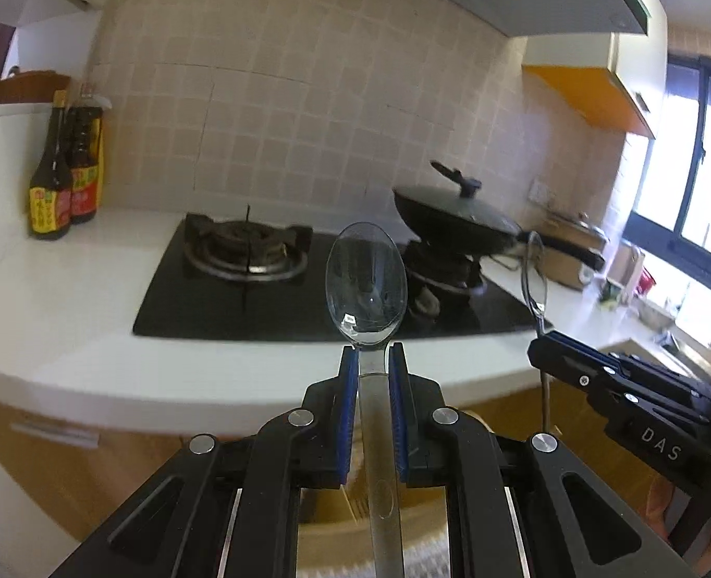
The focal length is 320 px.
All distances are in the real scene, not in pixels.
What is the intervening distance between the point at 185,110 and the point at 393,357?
76.1 cm

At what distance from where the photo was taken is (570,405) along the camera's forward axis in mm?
717

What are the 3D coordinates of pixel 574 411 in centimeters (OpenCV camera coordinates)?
(66.5, 38.9, 76.6)

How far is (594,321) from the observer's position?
699mm

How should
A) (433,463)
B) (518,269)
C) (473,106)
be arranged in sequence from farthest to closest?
(518,269), (473,106), (433,463)

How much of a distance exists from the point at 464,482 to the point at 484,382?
0.374m

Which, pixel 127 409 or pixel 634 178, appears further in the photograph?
pixel 634 178

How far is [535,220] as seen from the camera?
113.0 cm

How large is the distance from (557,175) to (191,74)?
1316mm

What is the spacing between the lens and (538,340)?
0.153 metres

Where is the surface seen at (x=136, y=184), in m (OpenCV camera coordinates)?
(-0.538, -0.244, 0.615)

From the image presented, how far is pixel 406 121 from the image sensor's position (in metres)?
0.778

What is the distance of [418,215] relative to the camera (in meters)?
0.590

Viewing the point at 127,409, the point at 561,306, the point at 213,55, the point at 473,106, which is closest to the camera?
the point at 127,409

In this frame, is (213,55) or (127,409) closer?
(127,409)

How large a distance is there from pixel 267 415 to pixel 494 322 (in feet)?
1.405

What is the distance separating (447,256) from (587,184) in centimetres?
97.2

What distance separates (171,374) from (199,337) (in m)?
0.064

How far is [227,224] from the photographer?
525 millimetres

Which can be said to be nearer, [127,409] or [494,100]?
[127,409]

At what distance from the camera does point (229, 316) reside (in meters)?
0.366

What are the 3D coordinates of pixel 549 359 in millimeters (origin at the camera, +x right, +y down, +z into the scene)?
(102, 38, 144)

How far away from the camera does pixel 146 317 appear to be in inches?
12.19
